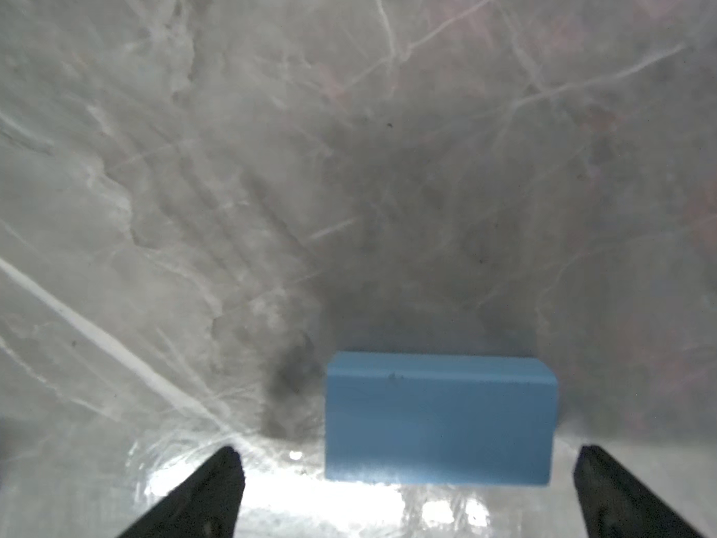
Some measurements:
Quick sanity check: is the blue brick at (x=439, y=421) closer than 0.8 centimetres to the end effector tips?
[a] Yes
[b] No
b

